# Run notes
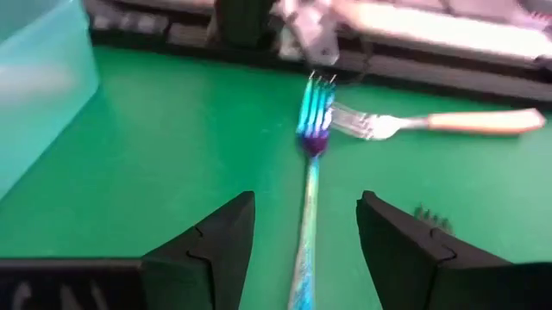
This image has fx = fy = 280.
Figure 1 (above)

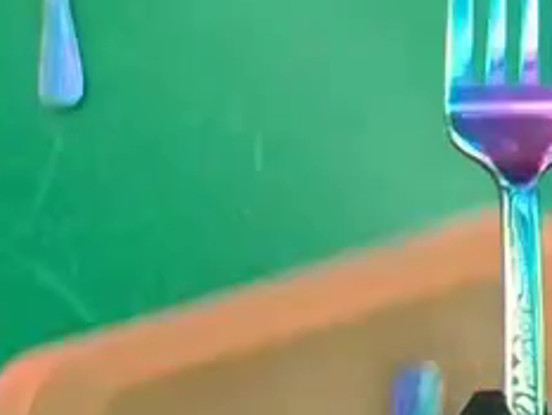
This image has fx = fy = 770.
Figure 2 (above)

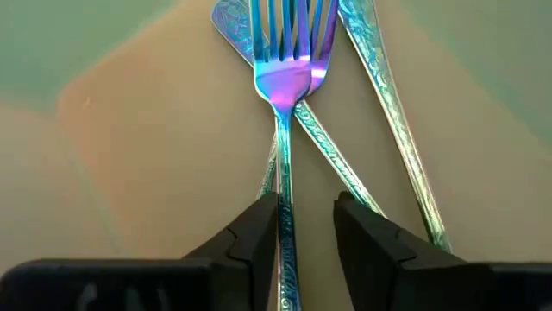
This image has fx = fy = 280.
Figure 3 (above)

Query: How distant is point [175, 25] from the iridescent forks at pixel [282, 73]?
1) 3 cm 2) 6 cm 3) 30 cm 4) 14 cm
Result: 2)
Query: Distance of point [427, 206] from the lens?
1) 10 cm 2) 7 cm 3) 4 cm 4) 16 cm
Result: 1)
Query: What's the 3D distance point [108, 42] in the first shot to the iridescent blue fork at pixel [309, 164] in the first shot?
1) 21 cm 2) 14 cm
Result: 1)
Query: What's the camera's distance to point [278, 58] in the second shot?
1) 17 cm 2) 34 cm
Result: 2)
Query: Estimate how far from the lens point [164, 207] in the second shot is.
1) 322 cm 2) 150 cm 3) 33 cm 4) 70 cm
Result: 3)
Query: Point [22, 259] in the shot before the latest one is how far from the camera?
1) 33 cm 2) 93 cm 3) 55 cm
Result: 1)
